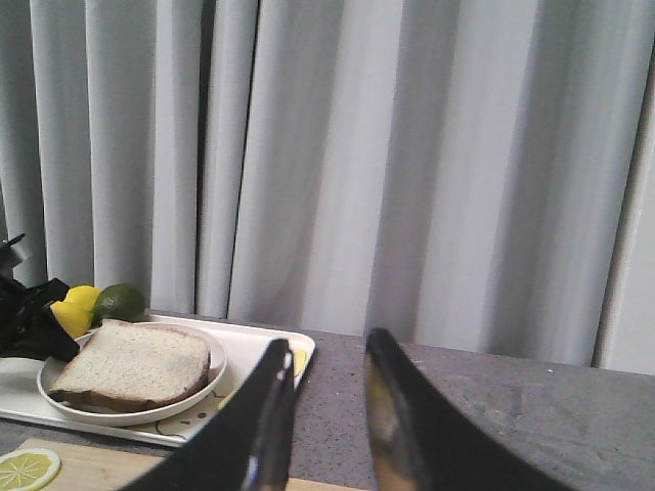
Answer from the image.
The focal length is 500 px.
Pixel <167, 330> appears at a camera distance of 59.5 centimetres.
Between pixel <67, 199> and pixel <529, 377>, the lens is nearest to pixel <529, 377>.
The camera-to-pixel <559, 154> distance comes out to 69.6 centimetres.
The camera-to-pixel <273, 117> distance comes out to 72.1 centimetres.
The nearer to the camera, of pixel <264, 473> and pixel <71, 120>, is pixel <264, 473>.
